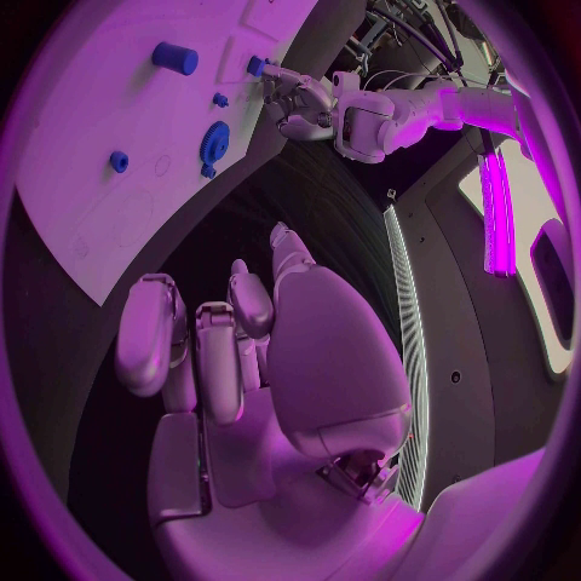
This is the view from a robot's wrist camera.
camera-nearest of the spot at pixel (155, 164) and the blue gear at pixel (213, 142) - the spot at pixel (155, 164)
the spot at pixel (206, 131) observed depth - 18.3 cm
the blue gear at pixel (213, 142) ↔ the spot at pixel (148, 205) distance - 12.4 cm
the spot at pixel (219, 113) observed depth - 18.0 cm
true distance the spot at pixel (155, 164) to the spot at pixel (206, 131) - 9.2 cm
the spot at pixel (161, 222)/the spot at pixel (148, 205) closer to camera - the spot at pixel (148, 205)
